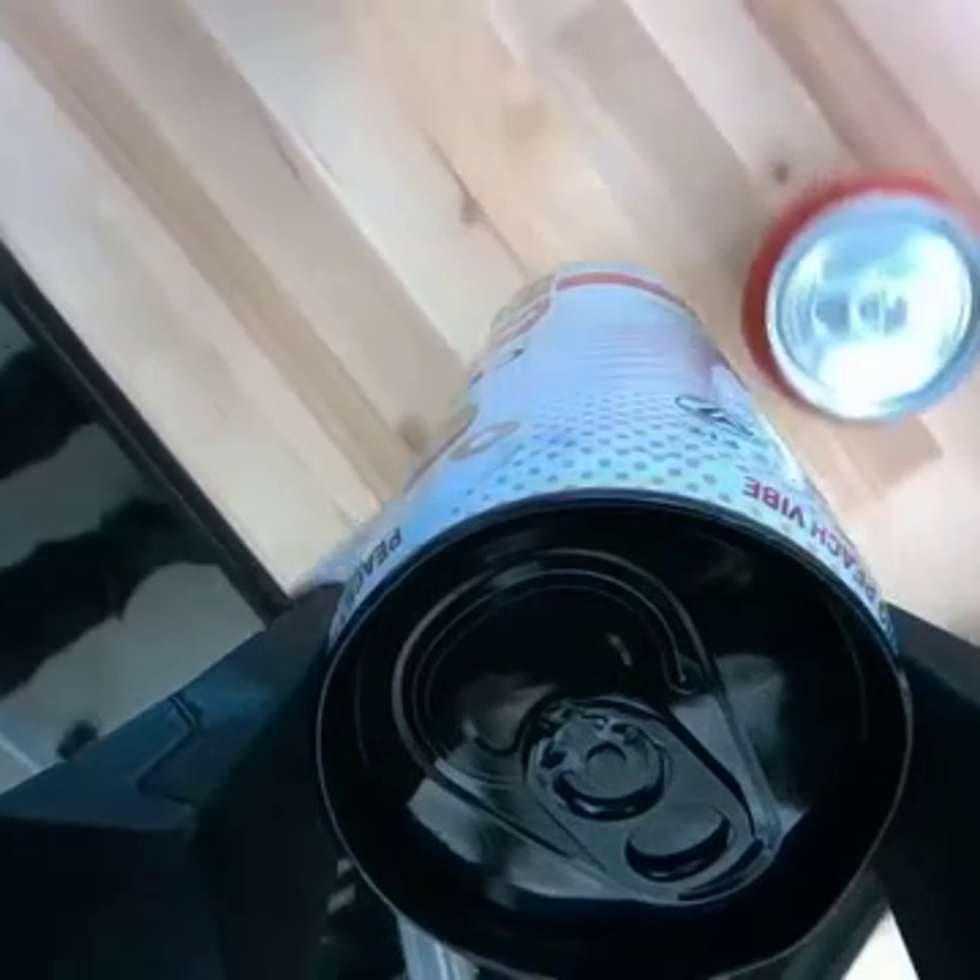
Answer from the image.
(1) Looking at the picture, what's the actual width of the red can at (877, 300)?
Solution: About 5.8 centimeters across.
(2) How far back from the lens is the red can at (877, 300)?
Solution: 21.6 centimeters from the camera.
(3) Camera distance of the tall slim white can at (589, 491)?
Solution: Approximately 7.5 centimeters.
